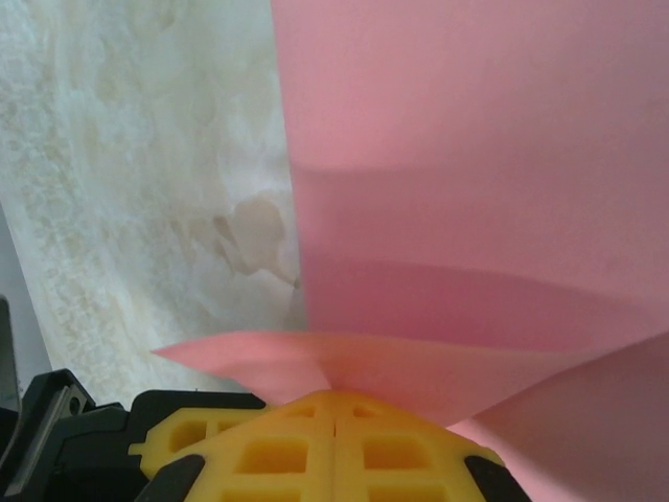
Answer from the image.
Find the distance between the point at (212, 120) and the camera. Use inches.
I'd say 5.1in.

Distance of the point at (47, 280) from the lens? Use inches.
It's roughly 15.7in from the lens.

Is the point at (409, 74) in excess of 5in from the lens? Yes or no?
no

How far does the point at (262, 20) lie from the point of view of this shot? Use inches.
Somewhere near 4.1in.

